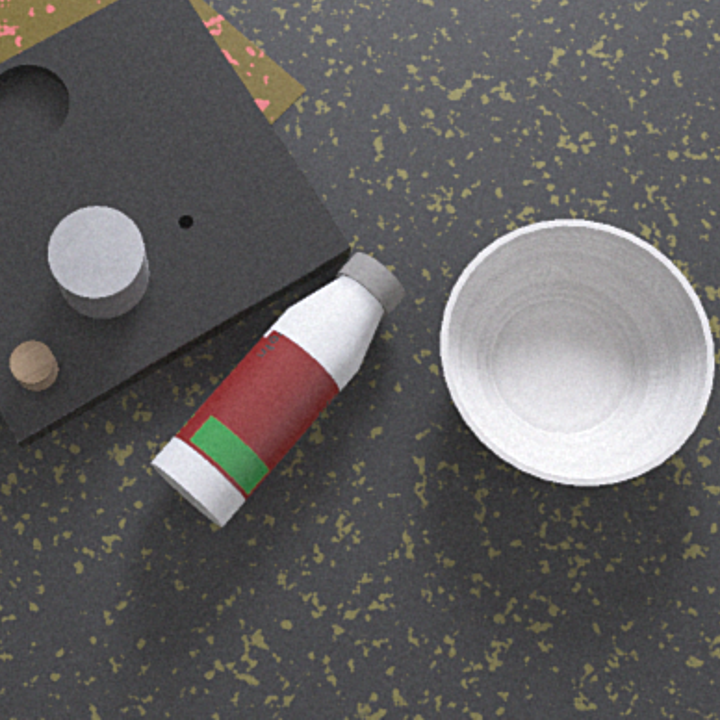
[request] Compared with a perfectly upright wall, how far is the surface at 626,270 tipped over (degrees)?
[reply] 32°
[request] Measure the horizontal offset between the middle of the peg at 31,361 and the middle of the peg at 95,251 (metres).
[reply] 0.054 m
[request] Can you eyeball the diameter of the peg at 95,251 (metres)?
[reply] 0.042 m
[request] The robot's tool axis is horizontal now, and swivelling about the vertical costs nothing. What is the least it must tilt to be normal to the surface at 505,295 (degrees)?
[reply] 48°
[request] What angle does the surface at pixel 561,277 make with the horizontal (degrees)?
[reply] 43°
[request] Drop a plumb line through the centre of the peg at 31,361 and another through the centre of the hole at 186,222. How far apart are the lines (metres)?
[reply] 0.098 m
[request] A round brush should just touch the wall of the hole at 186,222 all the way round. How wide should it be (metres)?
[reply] 0.007 m
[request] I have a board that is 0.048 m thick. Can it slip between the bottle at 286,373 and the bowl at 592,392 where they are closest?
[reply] no
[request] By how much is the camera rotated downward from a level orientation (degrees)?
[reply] 76°
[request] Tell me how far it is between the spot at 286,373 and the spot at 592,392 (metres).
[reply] 0.148 m
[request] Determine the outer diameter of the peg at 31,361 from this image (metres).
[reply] 0.019 m
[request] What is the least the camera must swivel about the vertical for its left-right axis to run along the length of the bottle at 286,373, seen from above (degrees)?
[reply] 50°
